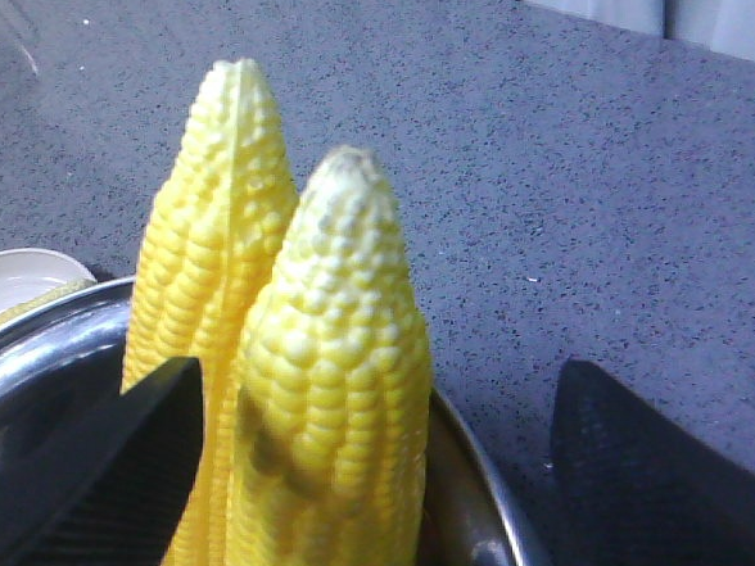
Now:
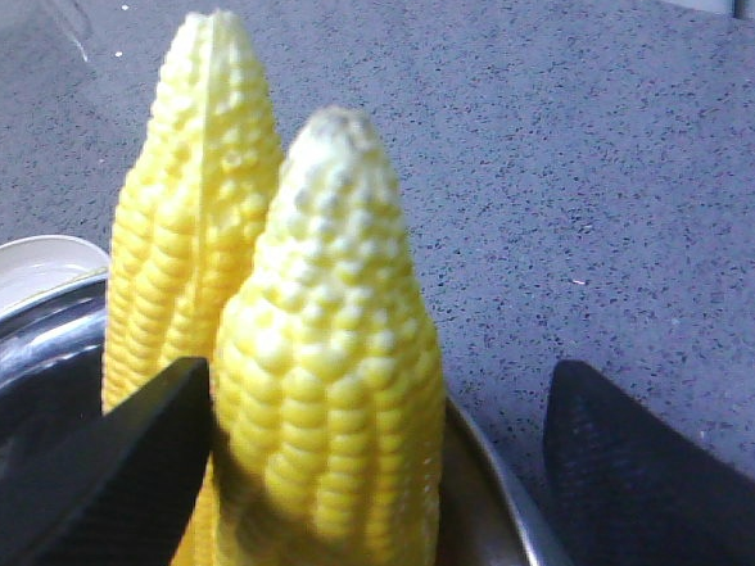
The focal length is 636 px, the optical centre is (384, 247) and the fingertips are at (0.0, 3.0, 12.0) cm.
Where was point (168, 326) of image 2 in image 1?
[197, 328]
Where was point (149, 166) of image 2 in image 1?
[181, 190]
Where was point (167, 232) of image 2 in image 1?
[199, 248]
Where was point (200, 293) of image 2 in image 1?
[227, 298]
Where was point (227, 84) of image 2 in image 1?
[252, 121]
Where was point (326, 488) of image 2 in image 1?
[344, 458]
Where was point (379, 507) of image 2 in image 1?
[385, 471]
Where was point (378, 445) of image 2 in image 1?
[385, 419]
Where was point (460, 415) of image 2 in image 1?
[440, 397]
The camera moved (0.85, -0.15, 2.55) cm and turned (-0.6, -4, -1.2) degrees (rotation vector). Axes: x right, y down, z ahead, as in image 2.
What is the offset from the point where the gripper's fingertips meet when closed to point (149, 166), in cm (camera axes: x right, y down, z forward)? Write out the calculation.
Same point in image 1: (181, 190)
Lens distortion: small
Without the rotation = (181, 190) rotated by (0.6, 4, 1.2) degrees = (230, 181)
Disparity in x = 230 - 149 = 81 px
Pixels from centre = 230 - 384 = -154 px
Depth = (focal length · move right - pixels from centre · move ahead) / disparity = (636 · 0.85 - (-154) · 2.55) / 81 = (540.6 - (-392.7)) / 81 = 933.3 / 81 = 11.5 cm
Right of the camera = (x - centre x) · depth / focal length = (149 - 384) · 11.5 / 636 = -4.2 cm
Down from the camera = (y - centre y) · depth / focal length = (166 - 247) · 11.5 / 636 = -1.5 cm
Offset = (right, down, depth) - fingertips = (-4.2, -1.5, 11.5) - (0.0, 3.0, 12.0) = (-4.2, -4.5, -0.5) cm
Would the fingertips close on that exact spot? no
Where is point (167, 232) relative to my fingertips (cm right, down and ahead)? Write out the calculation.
Same point in image 1: (199, 248)
Lens distortion: small
Without the rotation = (199, 248) rotated by (0.6, 4, 1.2) degrees = (246, 238)
Disparity in x = 246 - 167 = 79 px
Pixels from centre = 246 - 384 = -138 px
Depth = (focal length · move right - pixels from centre · move ahead) / disparity = (636 · 0.85 - (-138) · 2.55) / 79 = (540.6 - (-351.9)) / 79 = 892.5 / 79 = 11.3 cm
Right of the camera = (x - centre x) · depth / focal length = (167 - 384) · 11.3 / 636 = -3.9 cm
Down from the camera = (y - centre y) · depth / focal length = (232 - 247) · 11.3 / 636 = -0.3 cm
Offset = (right, down, depth) - fingertips = (-3.9, -0.3, 11.3) - (0.0, 3.0, 12.0) = (-3.9, -3.3, -0.7) cm
Would the fingertips close on that exact spot? no
